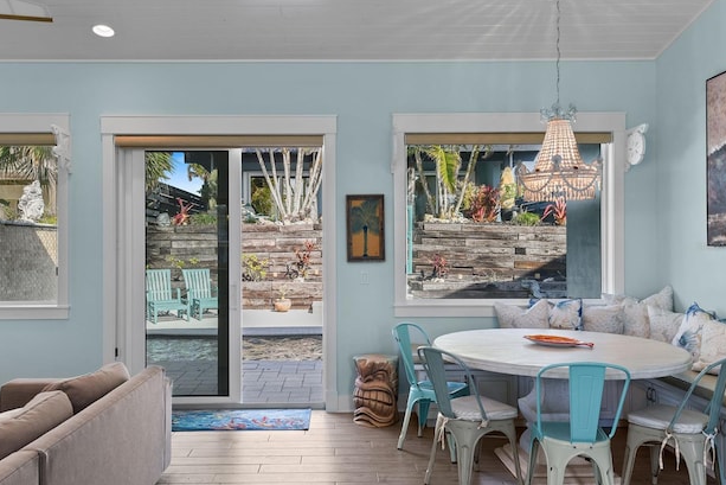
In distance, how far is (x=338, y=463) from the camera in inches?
120

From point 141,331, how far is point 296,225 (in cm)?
359

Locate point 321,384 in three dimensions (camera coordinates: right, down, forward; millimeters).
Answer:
(-389, 1333, 4825)

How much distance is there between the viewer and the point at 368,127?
161 inches

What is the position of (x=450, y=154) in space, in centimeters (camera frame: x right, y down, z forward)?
(73, -73, 430)

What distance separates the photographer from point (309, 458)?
3.13 metres

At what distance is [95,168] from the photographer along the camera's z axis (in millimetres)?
4051

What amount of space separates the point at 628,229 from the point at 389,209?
191 cm

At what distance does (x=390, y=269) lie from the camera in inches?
161

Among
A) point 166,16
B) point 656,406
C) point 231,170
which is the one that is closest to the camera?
point 656,406

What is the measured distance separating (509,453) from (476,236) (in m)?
1.85

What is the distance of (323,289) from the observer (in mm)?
4117

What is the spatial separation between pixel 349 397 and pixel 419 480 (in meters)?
1.32

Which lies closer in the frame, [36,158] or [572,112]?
[572,112]

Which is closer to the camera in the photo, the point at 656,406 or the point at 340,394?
the point at 656,406

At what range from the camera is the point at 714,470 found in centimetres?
271

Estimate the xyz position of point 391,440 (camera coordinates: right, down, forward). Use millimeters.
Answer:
(188, 1308, 3402)

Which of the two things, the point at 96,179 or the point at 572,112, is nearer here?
the point at 572,112

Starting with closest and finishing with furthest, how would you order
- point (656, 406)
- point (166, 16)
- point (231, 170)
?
point (656, 406) → point (166, 16) → point (231, 170)

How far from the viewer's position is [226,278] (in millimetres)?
4187

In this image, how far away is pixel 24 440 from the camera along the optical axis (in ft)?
5.62

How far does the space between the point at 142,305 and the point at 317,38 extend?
8.27ft

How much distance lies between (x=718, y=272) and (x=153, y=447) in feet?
11.6
